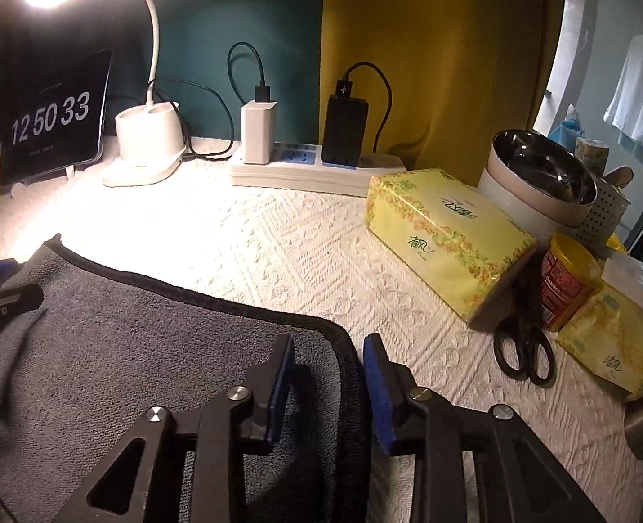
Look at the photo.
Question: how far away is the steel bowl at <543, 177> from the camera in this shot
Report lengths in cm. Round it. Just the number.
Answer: 20

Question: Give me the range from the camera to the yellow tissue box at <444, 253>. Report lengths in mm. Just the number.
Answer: 166

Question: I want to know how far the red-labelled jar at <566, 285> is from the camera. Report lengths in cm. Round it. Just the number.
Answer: 14

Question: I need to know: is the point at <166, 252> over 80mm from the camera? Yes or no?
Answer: yes

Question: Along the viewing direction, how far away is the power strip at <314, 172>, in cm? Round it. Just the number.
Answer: 26

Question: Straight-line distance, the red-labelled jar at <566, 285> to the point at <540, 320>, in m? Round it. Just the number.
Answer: 0.04

